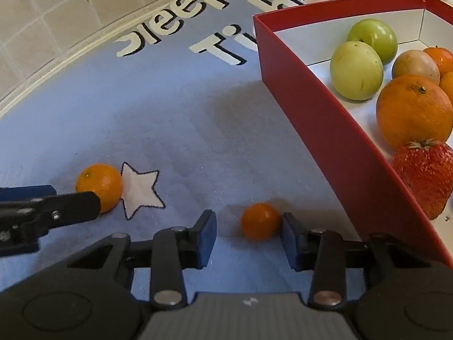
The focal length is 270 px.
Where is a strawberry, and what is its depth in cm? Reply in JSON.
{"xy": [425, 166], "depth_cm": 12.6}
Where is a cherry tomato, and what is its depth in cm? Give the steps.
Pixel: (261, 221)
Edge pixels: (260, 203), (260, 240)
Span in pixels = 240 - 203 = 37 px
Real span ~ 2.2 cm
Depth = focal length * real span / span in pixels = 270 * 2.2 / 37 = 16.1 cm
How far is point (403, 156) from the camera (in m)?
0.138
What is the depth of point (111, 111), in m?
0.260
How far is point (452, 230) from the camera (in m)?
0.134
